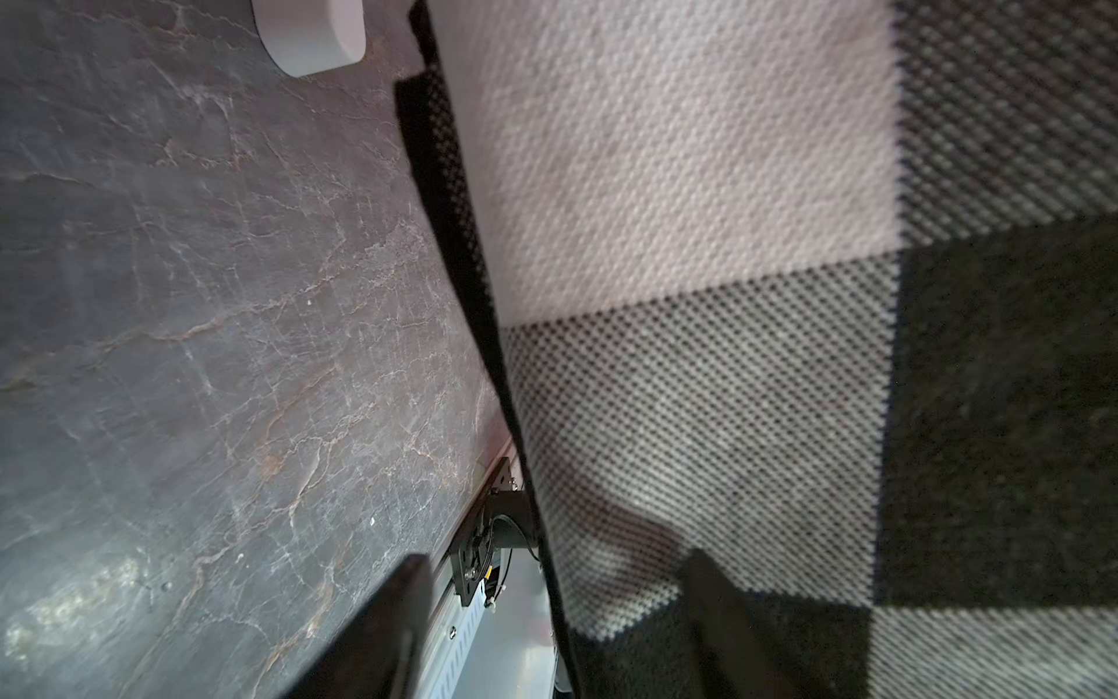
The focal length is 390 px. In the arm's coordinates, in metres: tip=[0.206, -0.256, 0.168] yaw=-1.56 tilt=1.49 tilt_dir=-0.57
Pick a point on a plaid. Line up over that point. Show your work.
Plaid: at (801, 241)
Going straight down, the gripper lands at: (31, 571)
Gap right in the image ≈ -0.053 m, after correcting for the viewing angle (in raw pixels, the point is right of the landing spot)
Gap up in the image ≈ 0.044 m
Image right, in the arm's axes = (cos(yaw), sin(yaw)) = (cos(-1.56), sin(-1.56)) = (0.011, -1.000)
Image up, in the arm's axes = (-sin(yaw), cos(yaw)) = (1.000, 0.011)
Move = gap right · image right + gap up · image up = -0.053 · (0.011, -1.000) + 0.044 · (1.000, 0.011) = (0.043, 0.053) m
New position = tip + move = (0.206, -0.256) + (0.043, 0.053) = (0.249, -0.203) m
Length of the move = √(0.043² + 0.053²) = 0.068 m
Lined up before the move (within 0.02 m)? 0.068 ≥ 0.02, so no
